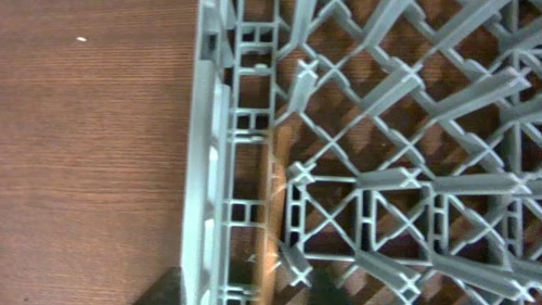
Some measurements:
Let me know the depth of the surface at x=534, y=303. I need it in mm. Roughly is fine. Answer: approximately 254 mm
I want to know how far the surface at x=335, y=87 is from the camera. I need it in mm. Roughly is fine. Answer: approximately 278 mm
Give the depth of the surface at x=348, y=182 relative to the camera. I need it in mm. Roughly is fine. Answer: approximately 261 mm
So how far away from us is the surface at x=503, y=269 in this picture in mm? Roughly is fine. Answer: approximately 252 mm
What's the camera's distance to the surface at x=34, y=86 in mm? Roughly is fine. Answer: approximately 278 mm
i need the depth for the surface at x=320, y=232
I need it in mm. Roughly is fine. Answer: approximately 256 mm
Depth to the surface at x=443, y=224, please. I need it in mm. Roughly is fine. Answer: approximately 256 mm
